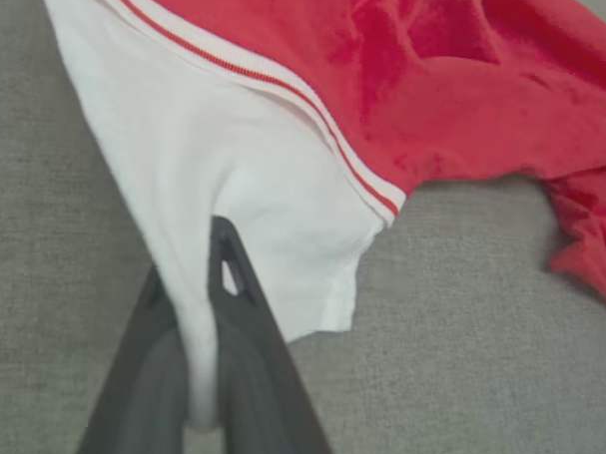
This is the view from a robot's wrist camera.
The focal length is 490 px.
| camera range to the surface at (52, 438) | 14.7 cm |
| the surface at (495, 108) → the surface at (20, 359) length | 23.7 cm |
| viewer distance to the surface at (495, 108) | 25.7 cm |
